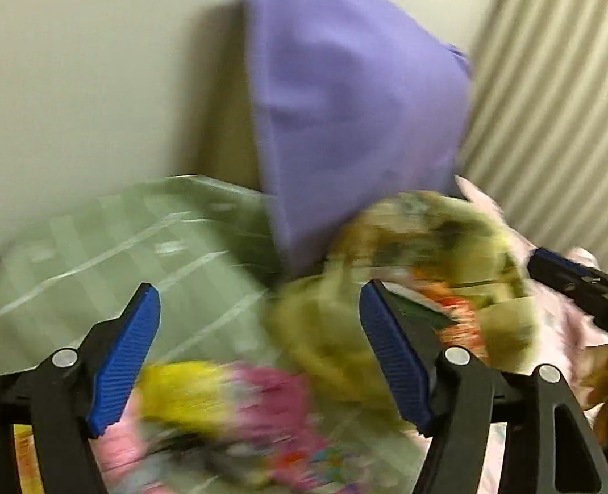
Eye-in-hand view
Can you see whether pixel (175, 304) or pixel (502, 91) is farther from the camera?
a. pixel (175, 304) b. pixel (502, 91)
b. pixel (502, 91)
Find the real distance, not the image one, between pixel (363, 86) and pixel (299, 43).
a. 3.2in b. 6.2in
a. 3.2in
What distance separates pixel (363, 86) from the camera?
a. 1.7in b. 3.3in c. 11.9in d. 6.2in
c. 11.9in
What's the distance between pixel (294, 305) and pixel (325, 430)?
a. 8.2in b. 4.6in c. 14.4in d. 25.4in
b. 4.6in
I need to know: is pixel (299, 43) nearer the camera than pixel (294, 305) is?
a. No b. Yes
b. Yes
